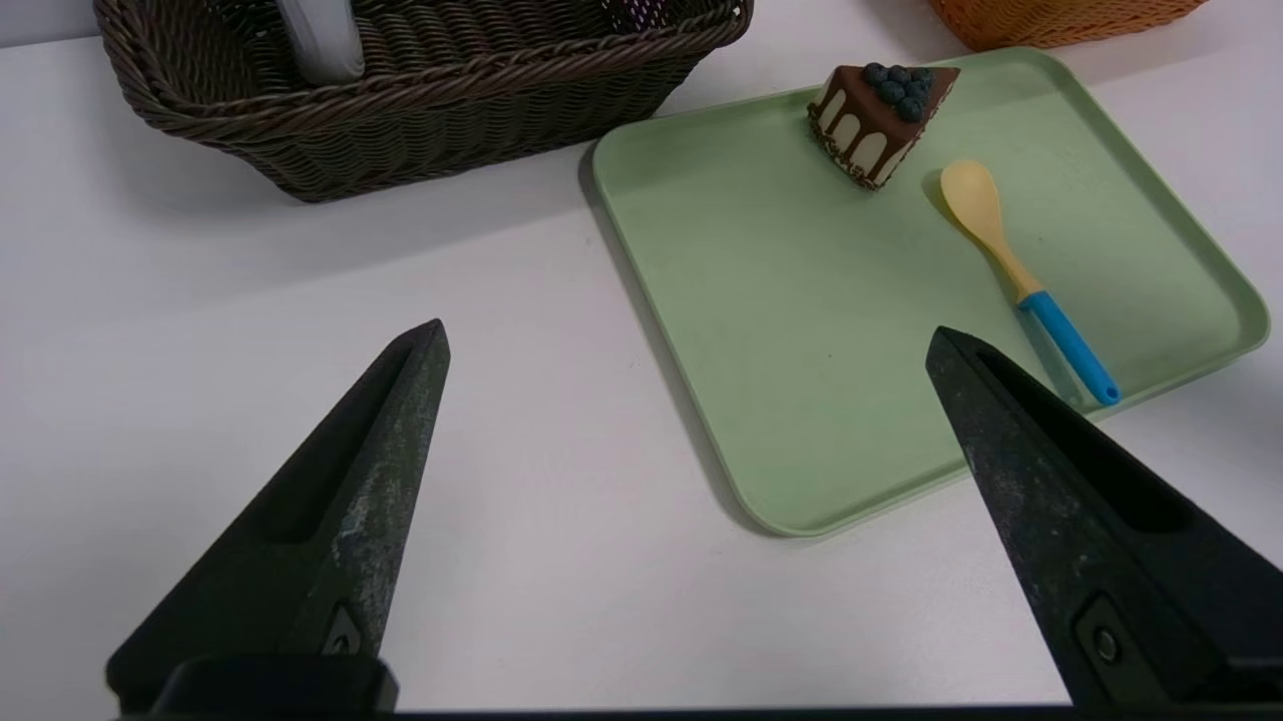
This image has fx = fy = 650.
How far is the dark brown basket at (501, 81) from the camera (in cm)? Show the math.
True span ≈ 26.4 cm
Opposite edges: (127, 100), (663, 100)
Apparent span = 663 − 127 = 536 px
Distance from the camera = focal length × true span ÷ apparent span = 650 × 26.4 ÷ 536 = 32.0 cm
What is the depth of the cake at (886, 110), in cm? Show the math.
True span ≈ 6.7 cm
Opposite edges: (834, 73), (920, 135)
Apparent span = √((920 − 834)² + (135 − 73)²) = 106 px
Distance from the camera = focal length × true span ÷ apparent span = 650 × 6.7 ÷ 106 = 41.1 cm
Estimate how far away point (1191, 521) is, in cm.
7.7
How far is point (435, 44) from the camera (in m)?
0.417
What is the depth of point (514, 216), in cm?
38.0
